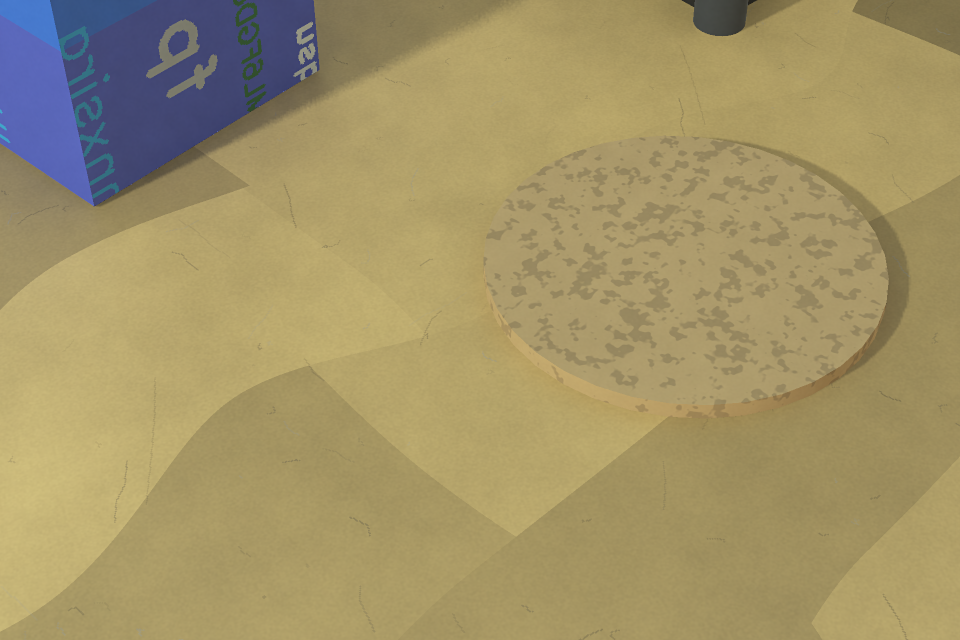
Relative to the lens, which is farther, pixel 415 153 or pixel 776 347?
pixel 415 153

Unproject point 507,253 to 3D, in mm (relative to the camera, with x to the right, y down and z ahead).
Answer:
(6, -15, 371)

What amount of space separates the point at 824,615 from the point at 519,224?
0.119m

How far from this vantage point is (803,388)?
341mm

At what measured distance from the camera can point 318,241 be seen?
0.380m

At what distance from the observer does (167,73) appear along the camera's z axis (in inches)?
15.20

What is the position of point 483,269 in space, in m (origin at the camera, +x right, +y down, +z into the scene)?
(0.001, -0.011, 0.370)

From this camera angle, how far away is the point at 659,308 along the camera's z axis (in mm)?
358

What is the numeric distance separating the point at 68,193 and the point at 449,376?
11.0 cm

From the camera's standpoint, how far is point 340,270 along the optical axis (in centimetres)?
37.3

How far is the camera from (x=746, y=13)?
440 millimetres

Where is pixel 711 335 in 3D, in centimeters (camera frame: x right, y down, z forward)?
(4.9, 0.3, 35.2)

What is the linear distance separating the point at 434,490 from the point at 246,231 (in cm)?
9.0

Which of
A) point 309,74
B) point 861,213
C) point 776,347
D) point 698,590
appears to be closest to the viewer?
point 698,590

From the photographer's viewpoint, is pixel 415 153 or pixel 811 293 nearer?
pixel 811 293

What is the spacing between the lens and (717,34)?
1.441 ft

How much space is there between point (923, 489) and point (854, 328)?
0.042 meters

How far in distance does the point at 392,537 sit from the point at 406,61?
15.8cm

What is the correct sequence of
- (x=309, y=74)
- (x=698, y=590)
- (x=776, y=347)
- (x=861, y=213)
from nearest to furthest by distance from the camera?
(x=698, y=590)
(x=776, y=347)
(x=861, y=213)
(x=309, y=74)

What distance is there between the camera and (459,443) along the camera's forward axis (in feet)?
1.100

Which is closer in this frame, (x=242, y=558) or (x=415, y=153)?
(x=242, y=558)

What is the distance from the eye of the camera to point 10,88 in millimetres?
385

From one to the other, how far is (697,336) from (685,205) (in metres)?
0.043
